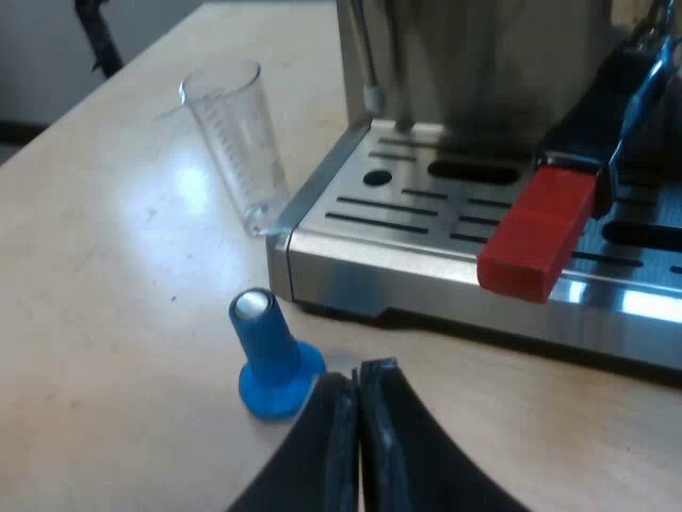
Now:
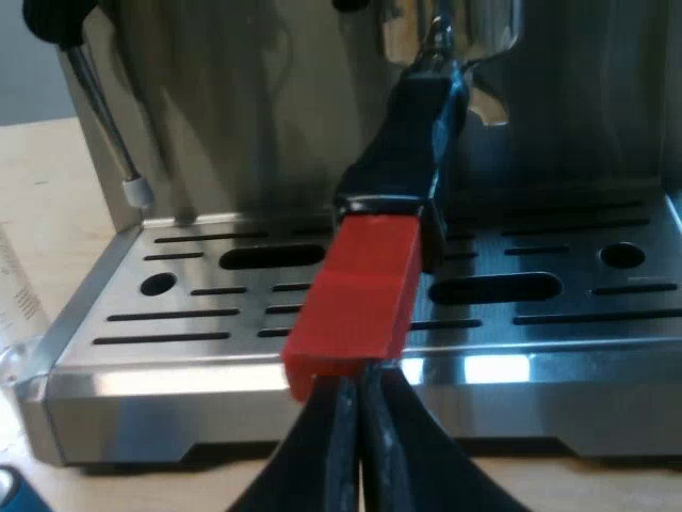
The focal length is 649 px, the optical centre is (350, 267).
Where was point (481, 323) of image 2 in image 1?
[641, 264]
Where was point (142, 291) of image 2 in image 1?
[364, 182]
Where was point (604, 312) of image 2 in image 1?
out of view
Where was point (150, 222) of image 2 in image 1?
[377, 123]
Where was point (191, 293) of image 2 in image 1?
[402, 191]
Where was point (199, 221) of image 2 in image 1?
[415, 130]
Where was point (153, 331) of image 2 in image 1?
[370, 216]
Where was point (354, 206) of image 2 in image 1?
[548, 160]
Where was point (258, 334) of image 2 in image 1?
[450, 235]
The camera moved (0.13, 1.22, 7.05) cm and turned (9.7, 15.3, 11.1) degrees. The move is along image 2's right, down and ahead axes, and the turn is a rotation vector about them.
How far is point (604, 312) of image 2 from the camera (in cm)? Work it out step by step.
In image 1: out of view, so can't triangulate
Depth by eye ≈ 26.2 cm
